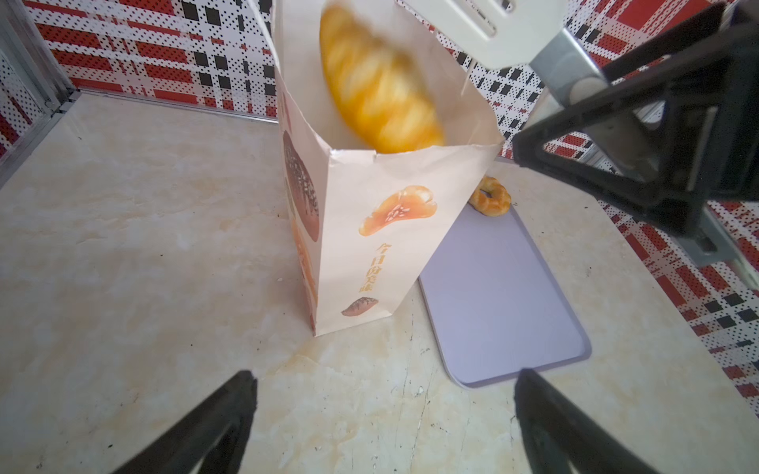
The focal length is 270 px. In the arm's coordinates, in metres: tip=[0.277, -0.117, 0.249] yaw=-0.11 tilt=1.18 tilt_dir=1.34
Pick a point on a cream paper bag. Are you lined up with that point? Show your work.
Cream paper bag: pixel (375, 208)
Going straight down, the gripper lands at: (319, 443)
Gap right in the image: about -0.001 m
Gap up in the image: about 0.098 m
Image right, in the arm's axes = (cos(yaw), sin(yaw)) = (cos(-0.11), sin(-0.11)) = (0.994, -0.110)
Image up, in the arm's axes = (-sin(yaw), cos(yaw)) = (0.110, 0.994)
Move = gap right * image right + gap up * image up = -0.001 * (0.994, -0.110) + 0.098 * (0.110, 0.994) = (0.010, 0.098) m
Goal = tip + move = (0.277, -0.117) + (0.010, 0.098) = (0.287, -0.019) m
Distance to move = sqrt(0.010^2 + 0.098^2) = 0.099 m
Lined up (within 0.02 m)? 0.099 >= 0.02, so no
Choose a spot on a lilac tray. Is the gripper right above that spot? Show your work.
Lilac tray: pixel (502, 315)
Going straight down, the gripper lands at: (319, 443)
Gap right in the image: about 0.259 m
Gap up in the image: about 0.152 m
Image right, in the arm's axes = (cos(yaw), sin(yaw)) = (cos(-0.11), sin(-0.11)) = (0.994, -0.110)
Image up, in the arm's axes = (-sin(yaw), cos(yaw)) = (0.110, 0.994)
Move = gap right * image right + gap up * image up = 0.259 * (0.994, -0.110) + 0.152 * (0.110, 0.994) = (0.274, 0.123) m
Goal = tip + move = (0.277, -0.117) + (0.274, 0.123) = (0.551, 0.006) m
Distance to move = sqrt(0.274^2 + 0.123^2) = 0.300 m
Lined up (within 0.02 m)? 0.300 >= 0.02, so no
